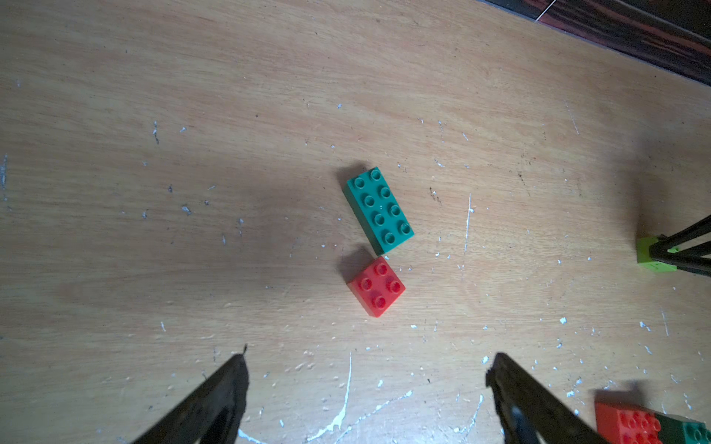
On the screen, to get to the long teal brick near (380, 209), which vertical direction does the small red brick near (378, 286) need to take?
Up
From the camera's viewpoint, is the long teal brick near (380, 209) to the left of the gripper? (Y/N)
N
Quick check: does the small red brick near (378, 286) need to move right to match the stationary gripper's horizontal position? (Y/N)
N
